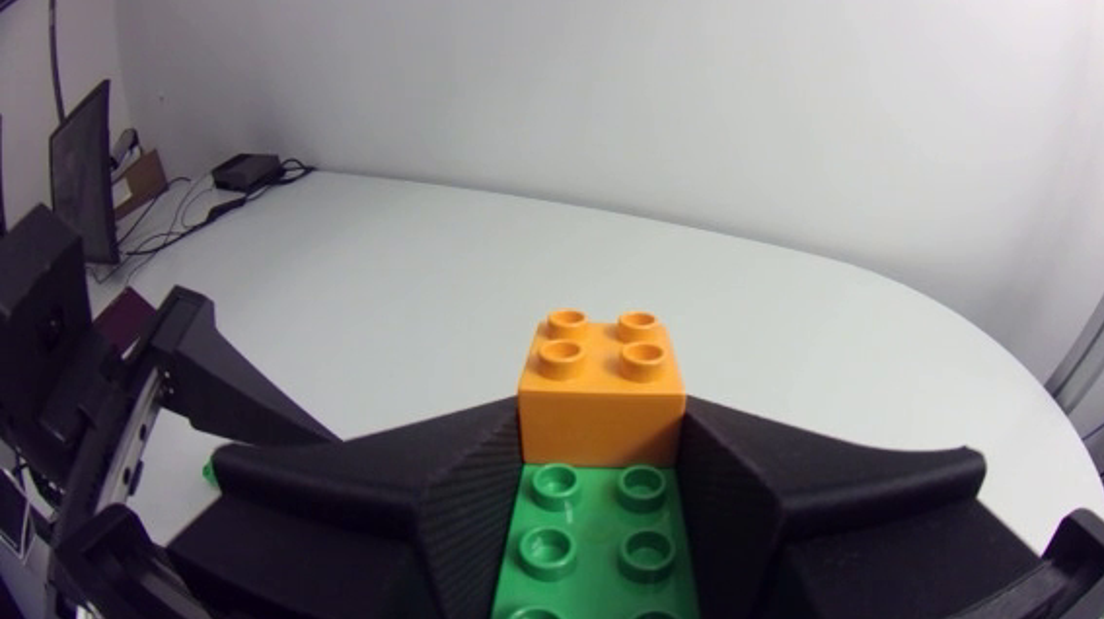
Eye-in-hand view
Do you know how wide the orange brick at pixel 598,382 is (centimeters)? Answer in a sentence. The real width of the orange brick at pixel 598,382 is roughly 3.2 cm.
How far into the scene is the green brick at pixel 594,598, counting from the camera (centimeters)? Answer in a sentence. The green brick at pixel 594,598 lies at roughly 6.3 cm from the camera.
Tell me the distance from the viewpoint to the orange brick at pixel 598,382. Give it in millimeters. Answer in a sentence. Relative to the camera, the orange brick at pixel 598,382 sits at a depth of 86 mm.
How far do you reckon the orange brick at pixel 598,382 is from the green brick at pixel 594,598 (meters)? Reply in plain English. Straight-line distance, the orange brick at pixel 598,382 to the green brick at pixel 594,598: 0.042 m.
